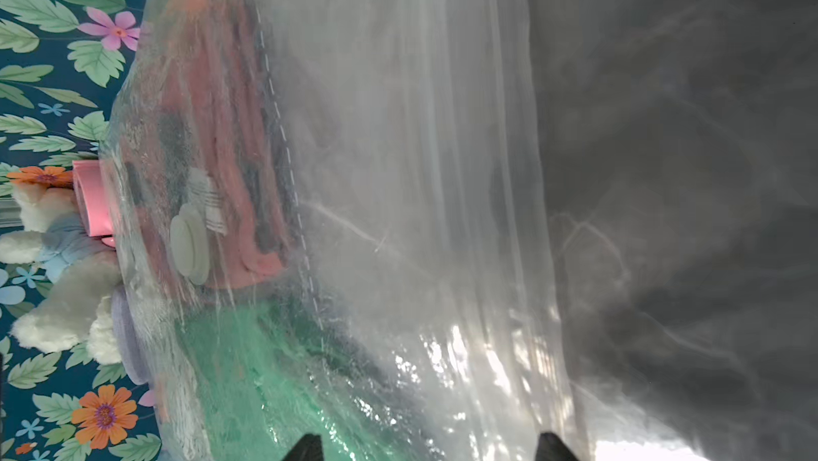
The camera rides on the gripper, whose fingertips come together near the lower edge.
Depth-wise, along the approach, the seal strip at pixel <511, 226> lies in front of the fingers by 4.9 cm.
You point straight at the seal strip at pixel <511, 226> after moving 3.2 cm right and 4.4 cm up.
